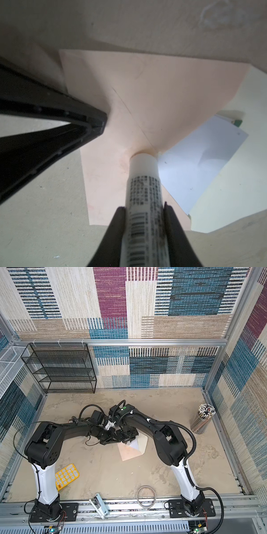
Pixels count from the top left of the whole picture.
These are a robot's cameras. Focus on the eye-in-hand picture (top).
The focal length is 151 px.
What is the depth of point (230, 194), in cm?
14.4
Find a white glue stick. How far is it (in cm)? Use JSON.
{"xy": [144, 178], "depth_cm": 9.8}
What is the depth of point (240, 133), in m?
0.11
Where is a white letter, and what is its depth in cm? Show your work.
Pixel: (199, 157)
Endpoints: (168, 192), (225, 119)
Apparent span = sqrt((225 - 168)^2 + (192 - 119)^2) = 93 px
Actual span: about 7.6 cm
Distance from the camera = focal length * actual span / apparent span = 151 * 7.6 / 93 = 12.3 cm
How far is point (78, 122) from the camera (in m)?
0.09
